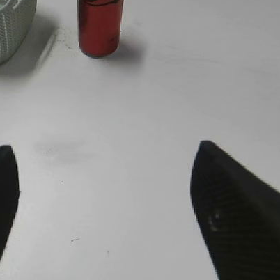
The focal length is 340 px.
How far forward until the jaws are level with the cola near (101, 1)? 29.0 centimeters
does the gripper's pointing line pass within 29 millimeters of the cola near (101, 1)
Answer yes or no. Yes
